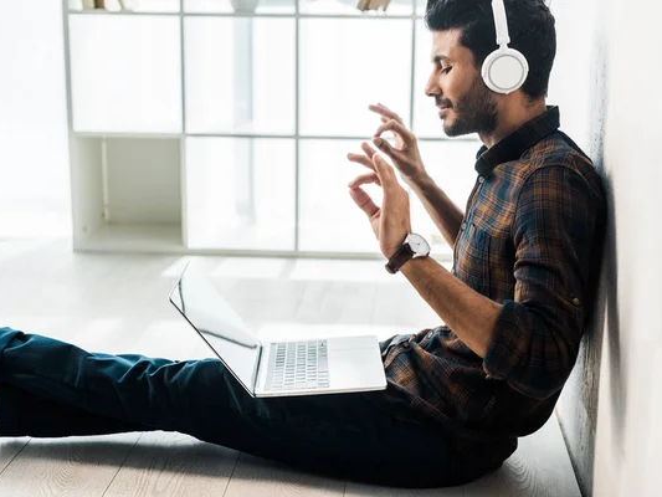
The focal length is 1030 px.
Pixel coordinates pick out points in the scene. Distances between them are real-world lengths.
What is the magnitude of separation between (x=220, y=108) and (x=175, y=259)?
666 millimetres

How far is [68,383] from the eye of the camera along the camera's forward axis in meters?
2.10

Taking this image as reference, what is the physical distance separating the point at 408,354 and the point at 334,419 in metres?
0.20

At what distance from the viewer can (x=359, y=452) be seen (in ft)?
6.56

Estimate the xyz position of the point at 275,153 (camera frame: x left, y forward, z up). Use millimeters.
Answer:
(239, 4406, 407)

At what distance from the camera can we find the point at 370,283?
3957 millimetres

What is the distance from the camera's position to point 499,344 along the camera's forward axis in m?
1.61

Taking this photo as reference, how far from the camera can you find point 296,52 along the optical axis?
4.29 metres

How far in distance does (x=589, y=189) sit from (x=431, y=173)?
102 inches

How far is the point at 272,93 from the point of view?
14.3 ft

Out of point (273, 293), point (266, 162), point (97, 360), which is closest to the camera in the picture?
point (97, 360)

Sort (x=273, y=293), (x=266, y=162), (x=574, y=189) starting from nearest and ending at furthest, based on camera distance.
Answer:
(x=574, y=189) → (x=273, y=293) → (x=266, y=162)

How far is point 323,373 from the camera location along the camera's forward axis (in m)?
2.05

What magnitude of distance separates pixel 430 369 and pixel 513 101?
54 cm

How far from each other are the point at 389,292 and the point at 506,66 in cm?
204

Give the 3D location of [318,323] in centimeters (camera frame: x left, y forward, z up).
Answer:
(4, 334, -24)

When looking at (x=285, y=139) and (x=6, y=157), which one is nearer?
(x=285, y=139)

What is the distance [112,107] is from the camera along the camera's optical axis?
4412 millimetres

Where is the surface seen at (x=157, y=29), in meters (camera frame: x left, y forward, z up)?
(0.73, 4.32, 0.92)

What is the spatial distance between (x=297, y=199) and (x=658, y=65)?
9.83ft

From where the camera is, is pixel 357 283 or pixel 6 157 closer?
pixel 357 283

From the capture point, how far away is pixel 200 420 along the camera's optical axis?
2.07 metres
